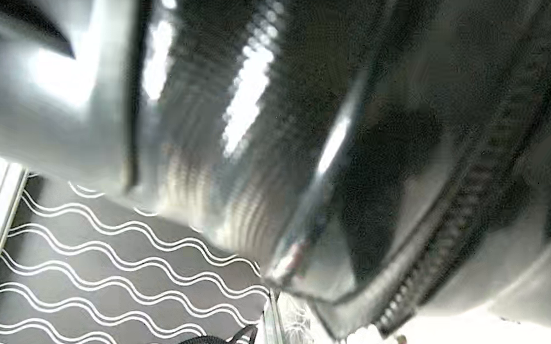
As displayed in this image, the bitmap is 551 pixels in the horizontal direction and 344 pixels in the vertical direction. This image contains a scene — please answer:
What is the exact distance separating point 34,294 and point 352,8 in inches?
29.71

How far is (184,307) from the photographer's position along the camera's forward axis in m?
0.744

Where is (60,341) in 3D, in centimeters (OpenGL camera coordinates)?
(-29.5, -23.2, -72.2)

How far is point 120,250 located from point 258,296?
21.7 centimetres

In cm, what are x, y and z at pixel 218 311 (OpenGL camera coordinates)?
(-8.5, -21.6, -75.3)

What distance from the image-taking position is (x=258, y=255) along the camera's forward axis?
0.262ft

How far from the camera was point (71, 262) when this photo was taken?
2.352 ft

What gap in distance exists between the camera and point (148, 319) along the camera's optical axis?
737 millimetres

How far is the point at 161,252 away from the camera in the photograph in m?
0.733

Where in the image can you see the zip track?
[499,135]

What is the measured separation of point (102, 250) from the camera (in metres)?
0.721

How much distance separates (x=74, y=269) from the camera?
717mm

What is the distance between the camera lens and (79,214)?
71.3cm

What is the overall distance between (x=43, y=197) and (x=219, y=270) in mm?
253
